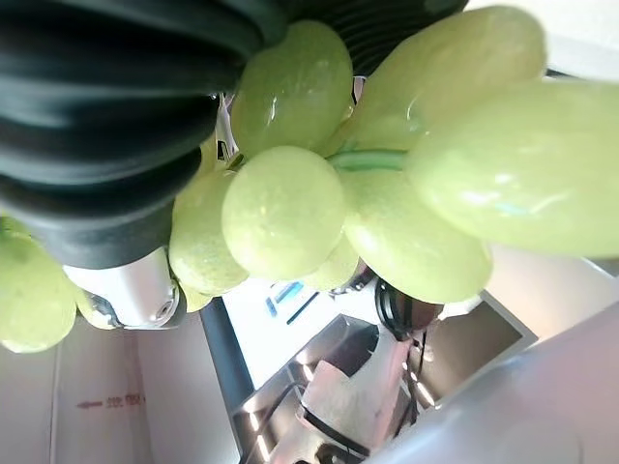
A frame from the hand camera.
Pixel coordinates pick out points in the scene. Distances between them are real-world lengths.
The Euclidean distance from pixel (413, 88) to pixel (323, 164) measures 0.023 m.
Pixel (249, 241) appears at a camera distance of 0.066 m.
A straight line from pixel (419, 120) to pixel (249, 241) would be 0.043 m long.
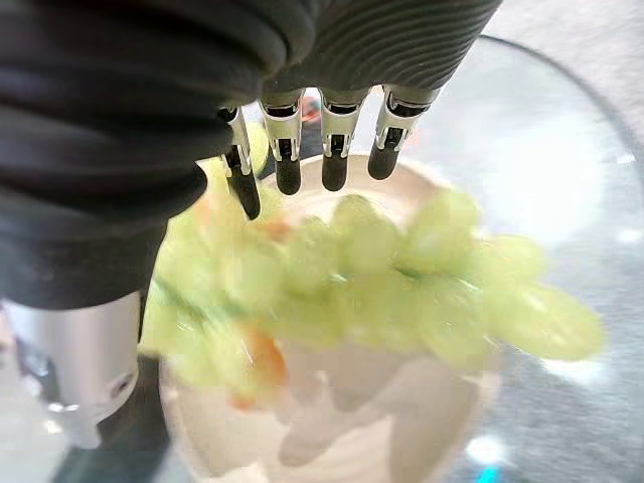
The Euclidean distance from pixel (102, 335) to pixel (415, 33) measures 0.090 m.
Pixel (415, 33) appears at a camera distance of 0.070 m.
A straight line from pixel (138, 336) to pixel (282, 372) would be 0.116 m long.
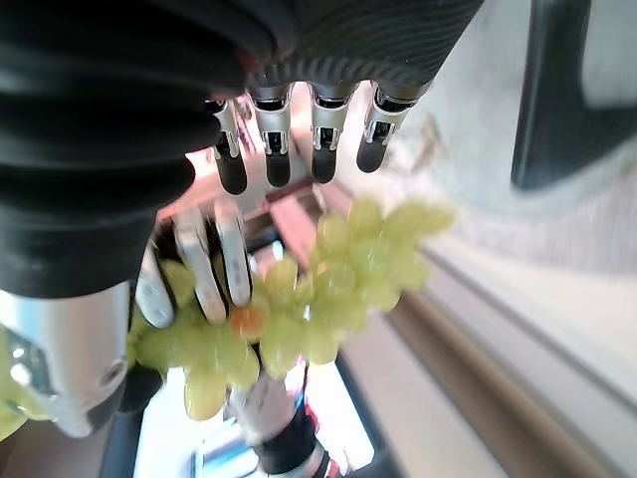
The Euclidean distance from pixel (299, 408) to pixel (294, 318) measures 0.149 m.
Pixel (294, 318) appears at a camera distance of 0.186 m.
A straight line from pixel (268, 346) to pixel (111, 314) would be 0.123 m long.
